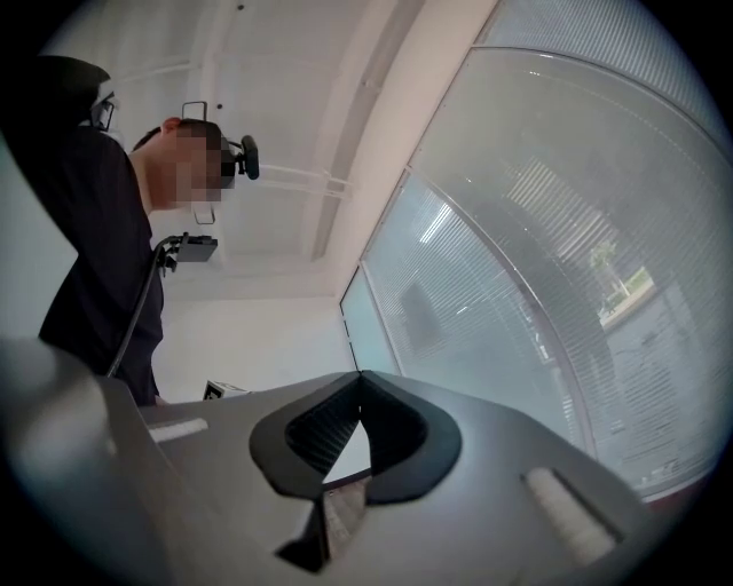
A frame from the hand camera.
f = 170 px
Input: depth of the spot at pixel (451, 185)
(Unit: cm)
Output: The depth is 84.3 cm.
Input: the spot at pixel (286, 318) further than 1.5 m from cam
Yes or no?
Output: Yes.
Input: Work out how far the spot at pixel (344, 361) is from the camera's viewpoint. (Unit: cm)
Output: It's 199.5 cm away.
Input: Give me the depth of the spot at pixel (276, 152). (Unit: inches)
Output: About 61.6 in from the camera.
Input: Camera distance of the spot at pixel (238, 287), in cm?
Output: About 218.4 cm.
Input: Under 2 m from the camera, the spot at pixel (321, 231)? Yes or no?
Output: No.
